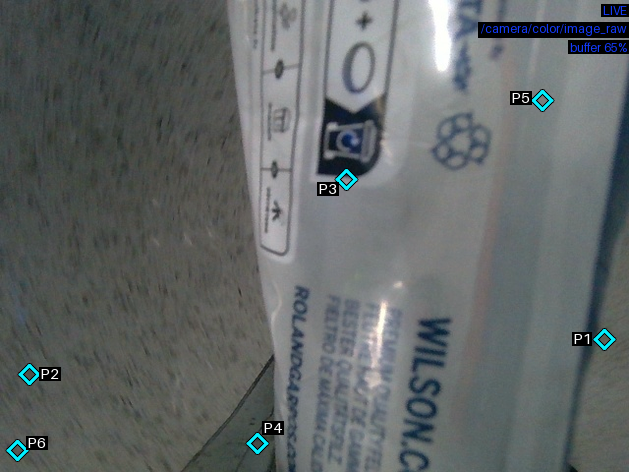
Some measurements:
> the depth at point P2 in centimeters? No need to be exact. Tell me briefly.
It's about 15 cm away.
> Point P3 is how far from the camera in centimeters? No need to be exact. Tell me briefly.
It's roughly 5 cm from the lens.
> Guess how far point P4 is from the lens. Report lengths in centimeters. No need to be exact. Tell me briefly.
Around 6 cm.
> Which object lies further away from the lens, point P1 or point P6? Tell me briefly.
Point P1 is further.
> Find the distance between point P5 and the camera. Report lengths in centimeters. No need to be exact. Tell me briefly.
Point P5 sits about 5 cm away.
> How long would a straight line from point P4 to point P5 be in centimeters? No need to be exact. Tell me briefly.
My estimate is 6 cm.
